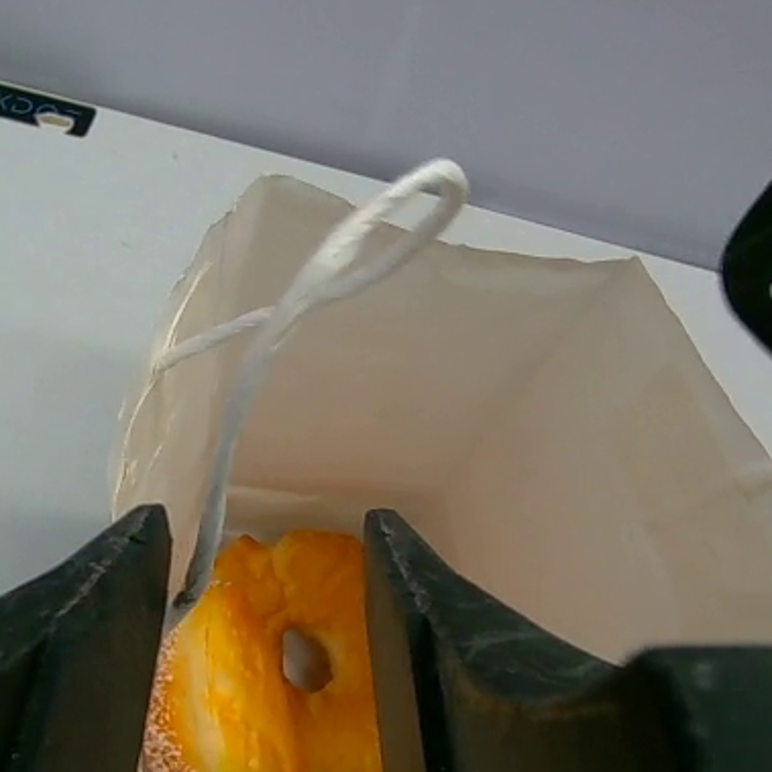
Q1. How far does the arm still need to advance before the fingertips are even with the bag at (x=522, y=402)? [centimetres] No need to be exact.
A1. 11

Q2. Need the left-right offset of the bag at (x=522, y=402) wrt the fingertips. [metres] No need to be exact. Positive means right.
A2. 0.09

